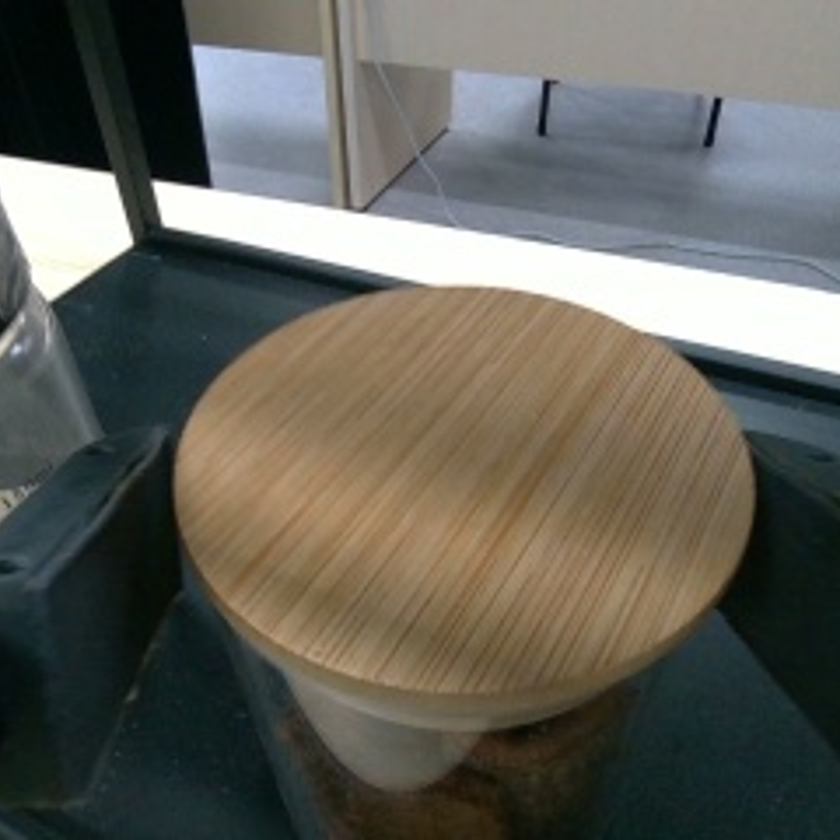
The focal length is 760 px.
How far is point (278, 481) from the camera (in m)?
0.073
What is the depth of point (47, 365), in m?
0.127
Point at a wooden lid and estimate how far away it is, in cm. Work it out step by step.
Location: (463, 488)
Edges: (180, 507), (750, 507)
Apparent size = 750 − 180 = 570 px
Physical size ≈ 5.2 cm
Distance = focal length × physical size ÷ apparent size = 760 × 5.2 ÷ 570 = 6.9 cm
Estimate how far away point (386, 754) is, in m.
0.074
